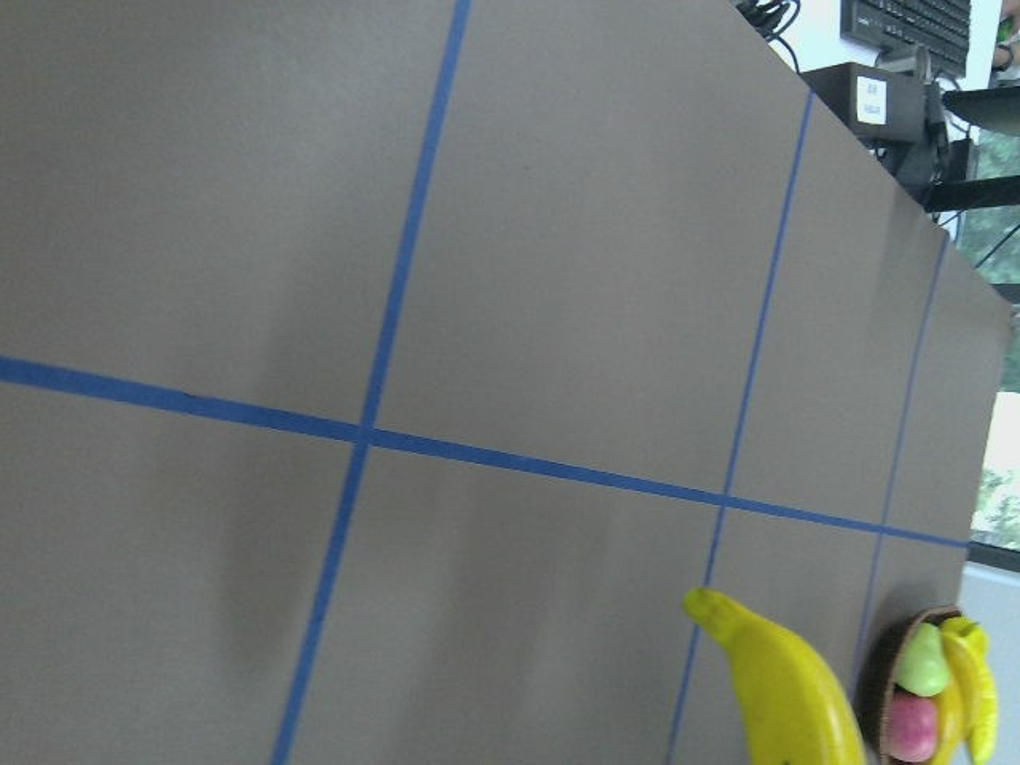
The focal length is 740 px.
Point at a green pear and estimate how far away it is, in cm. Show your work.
Pixel: (921, 673)
Edges: (916, 695), (938, 630)
Size in pixels = sqrt((938 - 916)^2 + (695 - 630)^2) = 69 px
Physical size ≈ 9.0 cm
Distance from the camera = focal length * physical size / size in pixels = 740 * 9.0 / 69 = 96.5 cm
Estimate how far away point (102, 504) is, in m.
0.32
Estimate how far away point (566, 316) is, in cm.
51.0
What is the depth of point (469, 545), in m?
0.47
